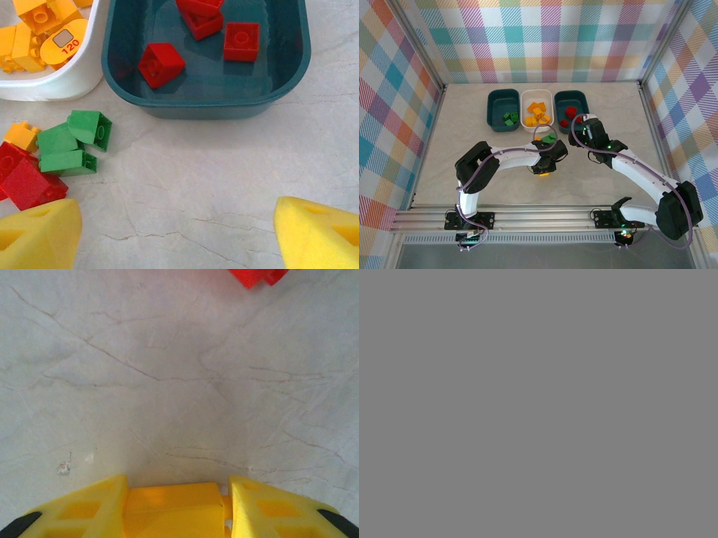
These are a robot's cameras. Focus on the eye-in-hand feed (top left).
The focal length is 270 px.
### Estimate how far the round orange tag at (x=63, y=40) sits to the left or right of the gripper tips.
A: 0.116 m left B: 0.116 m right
A: 0.116 m left

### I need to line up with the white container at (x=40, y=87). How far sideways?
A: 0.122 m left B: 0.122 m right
A: 0.122 m left

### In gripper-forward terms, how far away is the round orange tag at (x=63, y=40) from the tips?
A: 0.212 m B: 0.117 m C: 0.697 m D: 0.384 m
A: 0.212 m

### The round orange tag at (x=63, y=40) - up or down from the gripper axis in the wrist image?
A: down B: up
B: up

